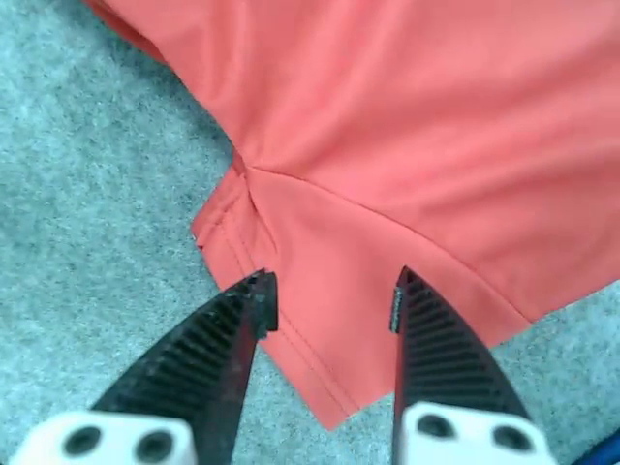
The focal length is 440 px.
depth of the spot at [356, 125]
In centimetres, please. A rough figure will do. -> 17
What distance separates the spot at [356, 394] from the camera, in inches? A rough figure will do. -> 8
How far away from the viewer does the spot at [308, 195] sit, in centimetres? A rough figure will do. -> 18
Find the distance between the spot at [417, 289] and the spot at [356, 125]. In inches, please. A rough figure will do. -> 3
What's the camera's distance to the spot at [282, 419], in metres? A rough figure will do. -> 0.21
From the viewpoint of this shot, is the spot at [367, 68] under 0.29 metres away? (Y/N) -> Y
